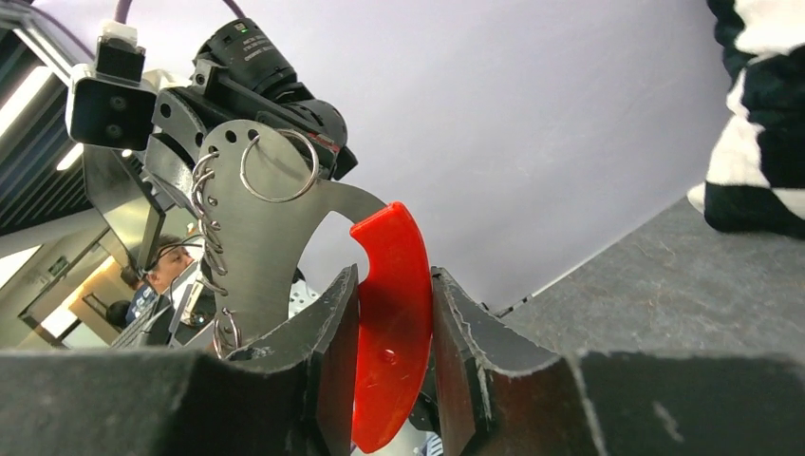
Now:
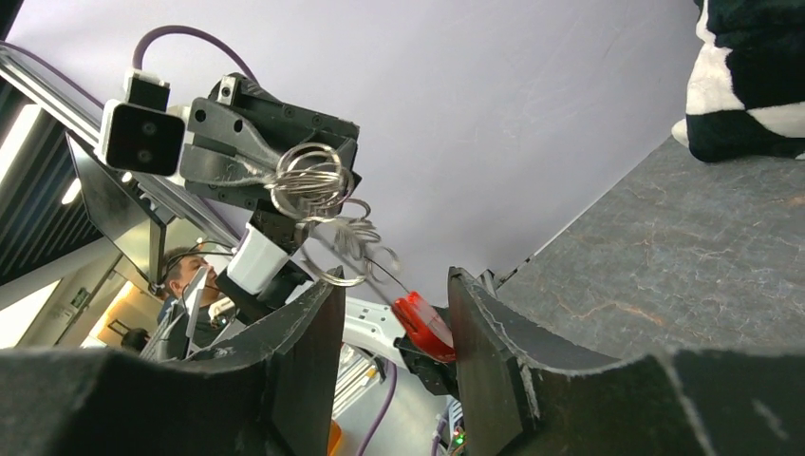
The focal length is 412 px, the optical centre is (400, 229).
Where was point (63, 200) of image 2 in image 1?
[58, 166]
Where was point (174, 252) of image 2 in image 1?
[167, 240]
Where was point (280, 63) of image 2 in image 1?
[306, 67]
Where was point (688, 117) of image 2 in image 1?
[708, 184]
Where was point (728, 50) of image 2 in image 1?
[760, 127]
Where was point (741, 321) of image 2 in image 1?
hidden
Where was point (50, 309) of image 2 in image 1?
[26, 273]
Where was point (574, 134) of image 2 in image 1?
[588, 181]
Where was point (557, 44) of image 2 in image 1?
[584, 91]
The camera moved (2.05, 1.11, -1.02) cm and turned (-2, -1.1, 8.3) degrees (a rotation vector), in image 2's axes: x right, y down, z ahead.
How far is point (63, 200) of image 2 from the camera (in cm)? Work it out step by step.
Match in image 1: (58, 166)
Lens distortion: small
With the camera's turn undone = (58, 166) rotated by (2, 1.1, -8.3) degrees = (63, 201)
Disparity in y = 201 - 200 = 1 px, too small to triangulate
Depth ≈ 358.3 cm
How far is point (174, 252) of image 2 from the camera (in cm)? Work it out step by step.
Match in image 1: (167, 240)
Lens distortion: small
With the camera's turn undone = (167, 240) rotated by (2, 1.1, -8.3) degrees = (181, 258)
Disparity in x = 181 - 174 = 7 px, too small to triangulate
Depth ≈ 77.1 cm
